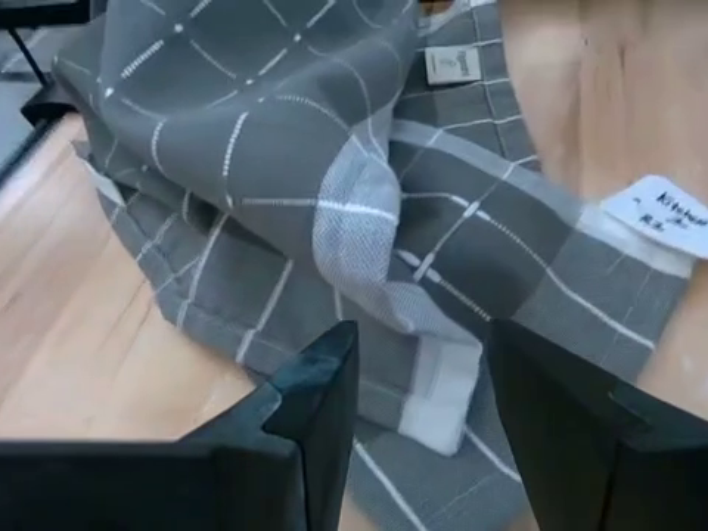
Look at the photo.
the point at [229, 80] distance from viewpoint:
17.3cm
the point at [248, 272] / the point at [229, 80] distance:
7.0cm
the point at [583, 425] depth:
6.6cm
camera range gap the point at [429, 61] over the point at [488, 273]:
10.3cm
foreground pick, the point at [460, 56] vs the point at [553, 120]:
the point at [553, 120]
